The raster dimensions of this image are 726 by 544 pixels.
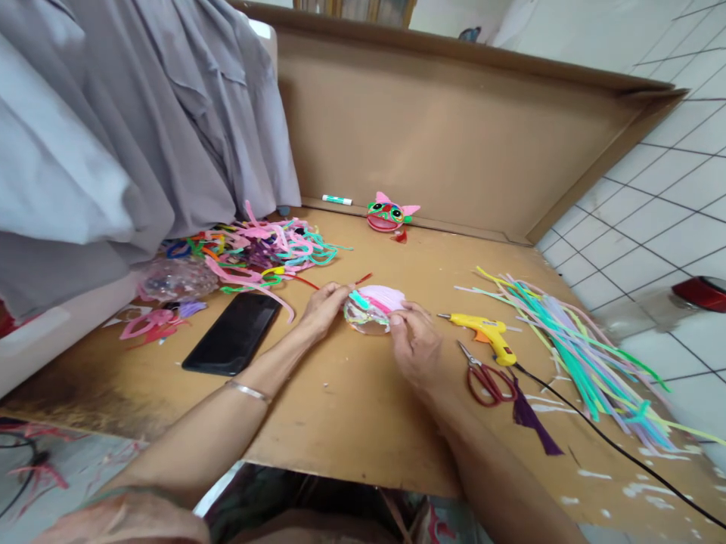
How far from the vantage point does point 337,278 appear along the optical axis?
508 mm

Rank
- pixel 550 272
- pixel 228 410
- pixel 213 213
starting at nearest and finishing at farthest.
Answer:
pixel 228 410 < pixel 213 213 < pixel 550 272

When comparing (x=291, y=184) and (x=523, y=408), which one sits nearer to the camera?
(x=523, y=408)

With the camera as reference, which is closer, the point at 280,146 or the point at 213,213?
the point at 213,213

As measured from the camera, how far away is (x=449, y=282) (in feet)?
1.842

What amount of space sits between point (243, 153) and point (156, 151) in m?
0.155

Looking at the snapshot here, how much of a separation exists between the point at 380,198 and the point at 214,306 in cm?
53.4

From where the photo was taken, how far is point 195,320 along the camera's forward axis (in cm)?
37.3

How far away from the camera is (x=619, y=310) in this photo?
502mm

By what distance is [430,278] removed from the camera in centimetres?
56.2

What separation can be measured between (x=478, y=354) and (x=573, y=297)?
0.391 meters

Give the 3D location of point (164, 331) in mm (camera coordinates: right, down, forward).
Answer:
(-305, 121, 355)

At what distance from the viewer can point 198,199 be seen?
373mm

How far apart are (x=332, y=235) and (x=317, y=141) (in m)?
0.372

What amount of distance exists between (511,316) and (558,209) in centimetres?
53.1

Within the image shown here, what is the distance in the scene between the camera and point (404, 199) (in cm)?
77.0

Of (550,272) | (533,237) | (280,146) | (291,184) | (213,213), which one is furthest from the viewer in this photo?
(533,237)

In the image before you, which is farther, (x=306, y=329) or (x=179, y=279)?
(x=179, y=279)

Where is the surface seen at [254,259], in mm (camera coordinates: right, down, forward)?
(-211, -31, 453)

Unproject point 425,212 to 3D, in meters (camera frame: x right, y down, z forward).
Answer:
(0.206, -0.263, 0.791)

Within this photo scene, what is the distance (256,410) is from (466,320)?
368 millimetres

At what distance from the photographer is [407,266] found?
1.922ft

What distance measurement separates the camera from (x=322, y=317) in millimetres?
322
